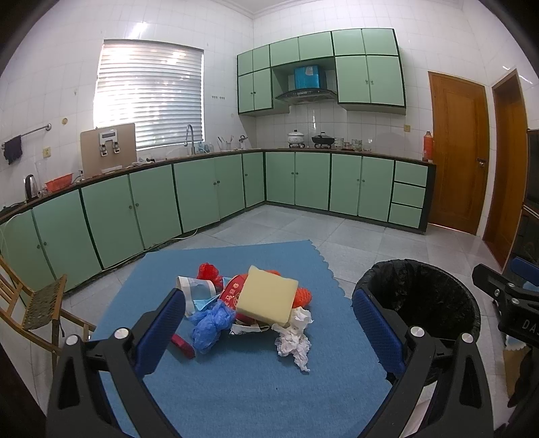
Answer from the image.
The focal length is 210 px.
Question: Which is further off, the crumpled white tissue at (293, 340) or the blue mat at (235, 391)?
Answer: The crumpled white tissue is the more distant one.

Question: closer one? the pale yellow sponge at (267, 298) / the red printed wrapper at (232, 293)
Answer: The pale yellow sponge is nearer.

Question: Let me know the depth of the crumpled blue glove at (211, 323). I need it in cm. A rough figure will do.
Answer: The camera is 29cm from the crumpled blue glove at (211, 323).

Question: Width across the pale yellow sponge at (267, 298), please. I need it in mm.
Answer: The pale yellow sponge at (267, 298): about 87mm.

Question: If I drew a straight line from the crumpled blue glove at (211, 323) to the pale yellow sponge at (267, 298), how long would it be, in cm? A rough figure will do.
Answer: Somewhere around 10cm.

